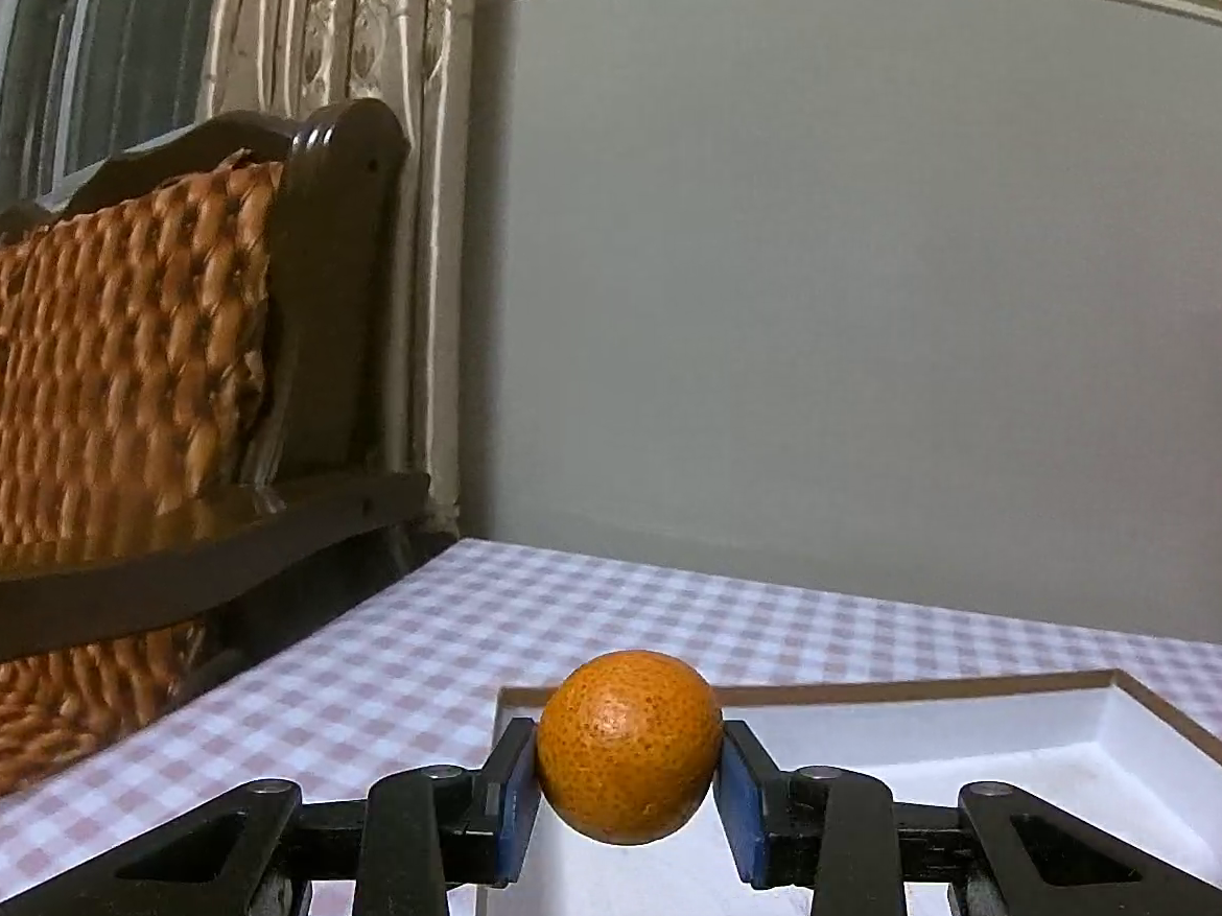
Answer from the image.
Which way must the camera pan, right or left, for the shallow white box near (1097, 745) to arrive at the middle of the frame?
1) right
2) left
Answer: 1
Which side edge of the image is the shallow white box near (1097, 745) not close to, right or left?
1) right
2) left
Answer: 2
